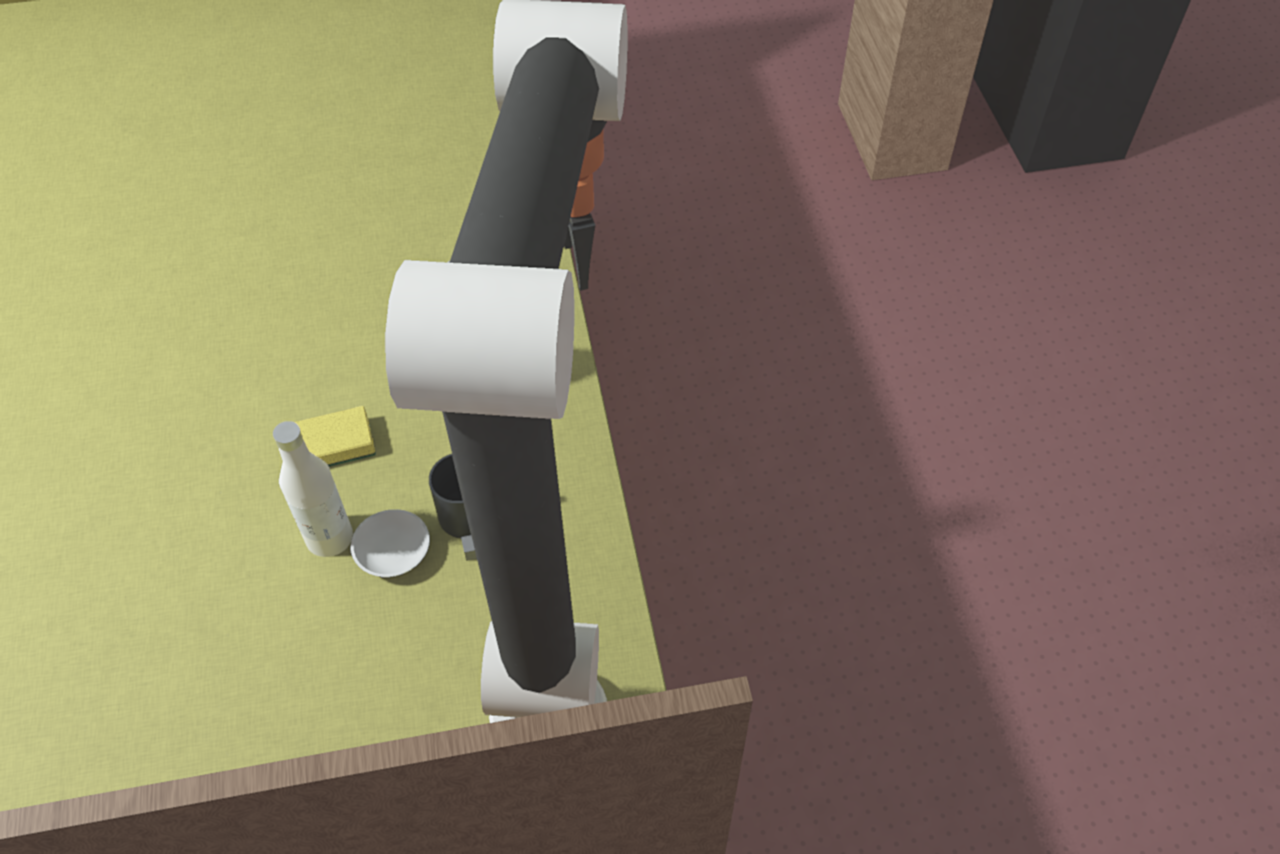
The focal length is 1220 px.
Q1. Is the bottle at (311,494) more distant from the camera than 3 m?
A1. no

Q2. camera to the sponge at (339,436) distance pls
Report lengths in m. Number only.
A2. 1.62

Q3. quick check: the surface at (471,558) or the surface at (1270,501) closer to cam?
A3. surface at (471,558)

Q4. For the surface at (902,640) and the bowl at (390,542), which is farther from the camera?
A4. surface at (902,640)

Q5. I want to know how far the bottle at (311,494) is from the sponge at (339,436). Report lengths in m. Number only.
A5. 0.20

